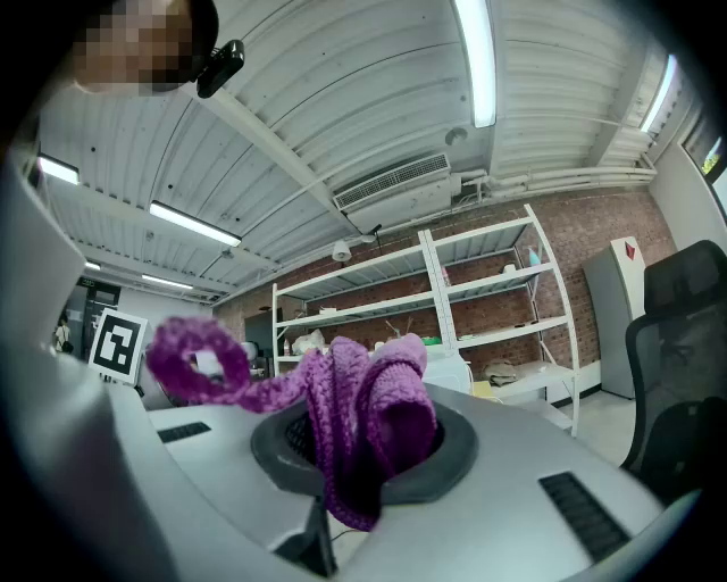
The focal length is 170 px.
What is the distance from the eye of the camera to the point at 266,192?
171.6 centimetres

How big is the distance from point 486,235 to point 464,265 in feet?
1.824

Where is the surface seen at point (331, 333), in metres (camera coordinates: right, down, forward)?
(-0.519, 0.600, 2.425)

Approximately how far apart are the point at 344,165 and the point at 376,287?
1471 mm

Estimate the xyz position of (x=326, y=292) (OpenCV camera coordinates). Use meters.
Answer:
(-0.580, 0.005, 2.426)

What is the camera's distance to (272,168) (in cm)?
145.0

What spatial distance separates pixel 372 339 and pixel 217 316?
5161mm

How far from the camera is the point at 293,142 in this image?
4.108ft

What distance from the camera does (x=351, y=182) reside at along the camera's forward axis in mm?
1836

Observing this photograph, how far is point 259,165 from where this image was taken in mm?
1367

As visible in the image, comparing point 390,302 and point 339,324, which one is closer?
point 390,302

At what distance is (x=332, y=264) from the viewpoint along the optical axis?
2693 mm

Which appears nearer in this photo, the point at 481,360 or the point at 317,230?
the point at 481,360

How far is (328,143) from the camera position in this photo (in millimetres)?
1336

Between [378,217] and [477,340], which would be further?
[378,217]

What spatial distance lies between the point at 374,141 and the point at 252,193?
1.516 m

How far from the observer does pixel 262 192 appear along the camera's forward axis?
170.4cm

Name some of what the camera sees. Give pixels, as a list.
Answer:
- cloth (375, 397)
